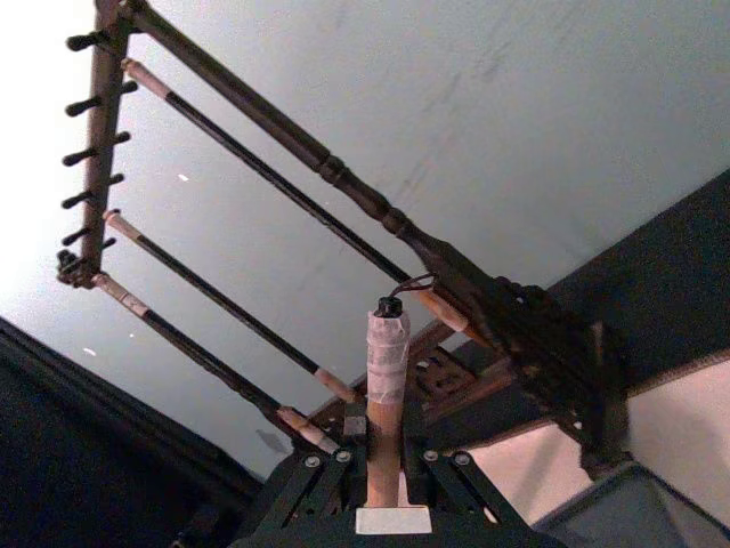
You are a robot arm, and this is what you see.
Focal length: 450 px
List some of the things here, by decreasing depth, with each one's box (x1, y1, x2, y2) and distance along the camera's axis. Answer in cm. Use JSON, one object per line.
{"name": "black stick", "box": [92, 273, 336, 452], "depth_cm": 37.9}
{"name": "dark wooden rack", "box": [59, 0, 132, 289], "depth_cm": 22.1}

